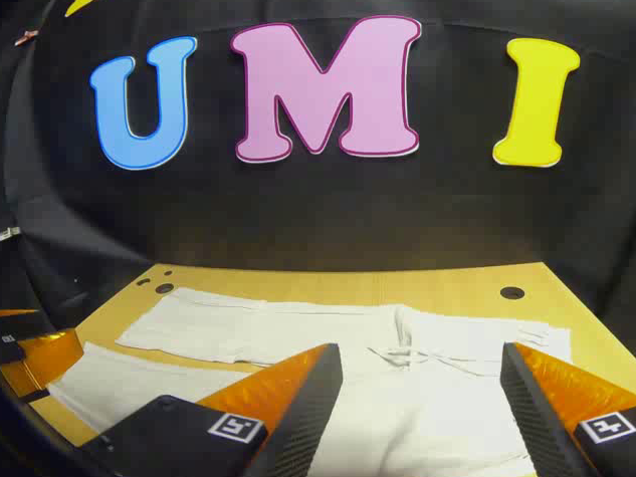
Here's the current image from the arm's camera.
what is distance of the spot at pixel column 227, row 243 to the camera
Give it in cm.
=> 71.7 centimeters
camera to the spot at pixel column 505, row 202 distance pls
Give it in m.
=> 0.582 meters
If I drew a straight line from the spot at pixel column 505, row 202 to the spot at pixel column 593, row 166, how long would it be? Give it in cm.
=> 24.9 centimeters
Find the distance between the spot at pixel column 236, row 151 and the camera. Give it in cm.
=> 58.4 centimeters
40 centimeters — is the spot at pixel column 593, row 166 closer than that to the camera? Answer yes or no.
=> no
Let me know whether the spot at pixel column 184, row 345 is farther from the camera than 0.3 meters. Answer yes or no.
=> yes
